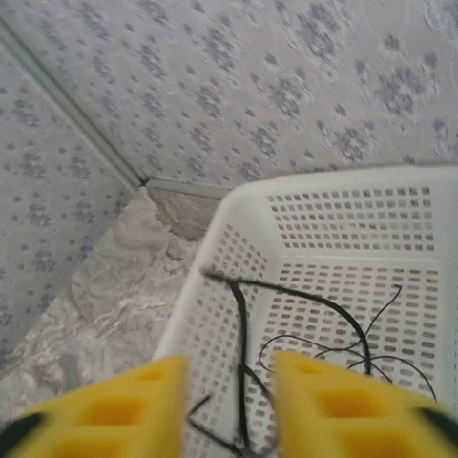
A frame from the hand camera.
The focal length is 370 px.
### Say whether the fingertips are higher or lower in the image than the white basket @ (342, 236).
Lower.

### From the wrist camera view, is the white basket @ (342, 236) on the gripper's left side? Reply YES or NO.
NO

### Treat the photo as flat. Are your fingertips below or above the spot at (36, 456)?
Above.

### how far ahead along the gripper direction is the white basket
Approx. 301 mm.

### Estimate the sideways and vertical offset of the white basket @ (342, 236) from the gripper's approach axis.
130 mm right, 111 mm down.

